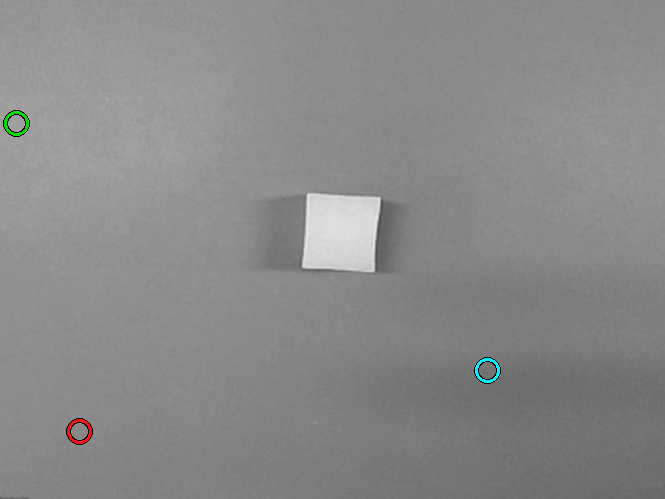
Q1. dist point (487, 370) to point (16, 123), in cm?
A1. 48.3 centimeters

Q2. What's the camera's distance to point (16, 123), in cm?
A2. 59.1 centimeters

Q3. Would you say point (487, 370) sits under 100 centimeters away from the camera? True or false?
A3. True

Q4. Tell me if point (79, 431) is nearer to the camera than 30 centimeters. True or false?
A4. False

